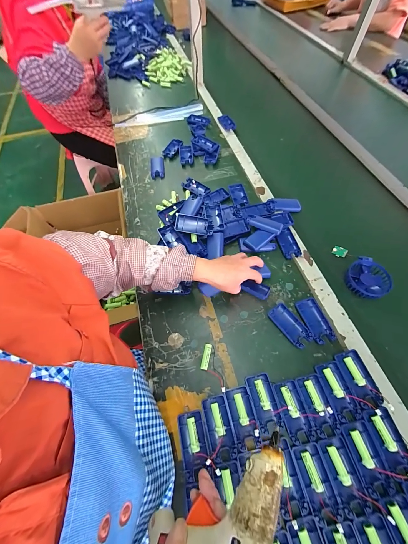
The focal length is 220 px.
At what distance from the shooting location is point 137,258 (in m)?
0.403

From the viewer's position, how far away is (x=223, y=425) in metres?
0.387

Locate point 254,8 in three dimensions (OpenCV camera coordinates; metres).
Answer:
(0.418, -2.173, 1.830)

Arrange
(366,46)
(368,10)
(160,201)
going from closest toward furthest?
(160,201)
(368,10)
(366,46)

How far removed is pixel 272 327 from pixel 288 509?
276mm

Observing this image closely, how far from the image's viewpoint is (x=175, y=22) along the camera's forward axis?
1638 millimetres

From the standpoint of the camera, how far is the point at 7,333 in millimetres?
181

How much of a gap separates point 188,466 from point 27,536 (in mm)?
272

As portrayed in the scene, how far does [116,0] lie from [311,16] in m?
1.798

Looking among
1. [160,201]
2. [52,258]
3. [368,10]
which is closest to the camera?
[52,258]

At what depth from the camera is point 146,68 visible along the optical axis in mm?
1127

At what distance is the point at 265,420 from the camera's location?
392 millimetres

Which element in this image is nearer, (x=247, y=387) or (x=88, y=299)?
(x=88, y=299)

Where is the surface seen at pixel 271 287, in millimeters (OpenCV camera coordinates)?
(159, 37, 518)

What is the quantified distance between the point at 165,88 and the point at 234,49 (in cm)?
74.5

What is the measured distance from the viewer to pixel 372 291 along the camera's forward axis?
49.1 cm

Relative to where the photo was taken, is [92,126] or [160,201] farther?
[92,126]

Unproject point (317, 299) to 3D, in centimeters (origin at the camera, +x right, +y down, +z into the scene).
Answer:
(25.4, 6.3, 49.7)

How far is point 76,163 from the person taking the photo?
1.400m

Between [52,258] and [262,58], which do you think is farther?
[262,58]

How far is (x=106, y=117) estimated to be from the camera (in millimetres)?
1213

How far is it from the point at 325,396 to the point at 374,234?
61.5 centimetres

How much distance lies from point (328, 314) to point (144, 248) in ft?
1.350
